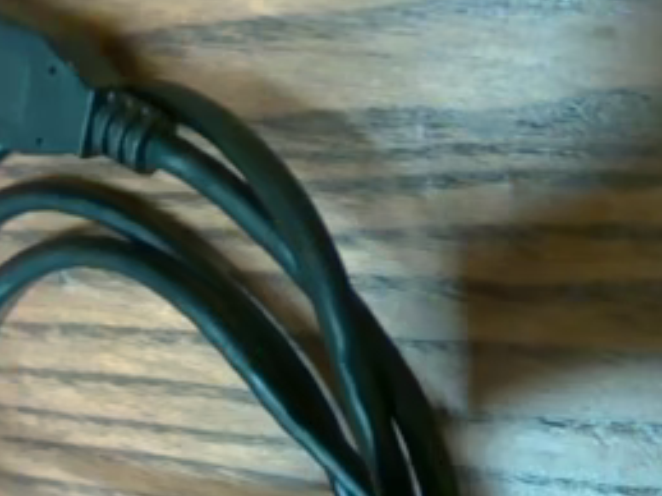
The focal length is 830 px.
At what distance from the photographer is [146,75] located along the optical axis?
115 millimetres

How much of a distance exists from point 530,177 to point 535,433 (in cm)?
3.6

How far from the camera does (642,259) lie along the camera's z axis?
0.319 ft

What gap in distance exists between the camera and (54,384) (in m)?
0.140

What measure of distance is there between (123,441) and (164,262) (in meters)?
0.037

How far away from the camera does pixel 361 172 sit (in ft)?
0.354

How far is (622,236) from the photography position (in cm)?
9.7

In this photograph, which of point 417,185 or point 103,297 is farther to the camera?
point 103,297

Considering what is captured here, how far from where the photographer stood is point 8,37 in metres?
0.103

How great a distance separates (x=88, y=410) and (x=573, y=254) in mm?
83

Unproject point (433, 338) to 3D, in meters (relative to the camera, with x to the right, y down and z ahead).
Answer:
(0.014, 0.012, 0.111)

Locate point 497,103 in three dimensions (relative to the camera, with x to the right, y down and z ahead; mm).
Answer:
(20, -17, 98)

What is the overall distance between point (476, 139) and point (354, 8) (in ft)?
0.071

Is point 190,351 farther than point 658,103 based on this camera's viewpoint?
Yes

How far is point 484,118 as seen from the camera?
0.327 ft

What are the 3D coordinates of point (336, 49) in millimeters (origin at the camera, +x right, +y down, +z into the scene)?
(1, -25, 104)

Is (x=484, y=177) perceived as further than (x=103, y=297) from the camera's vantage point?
No

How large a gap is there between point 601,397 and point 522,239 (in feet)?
0.078

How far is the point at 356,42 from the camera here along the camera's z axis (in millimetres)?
103

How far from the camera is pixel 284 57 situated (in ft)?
0.351
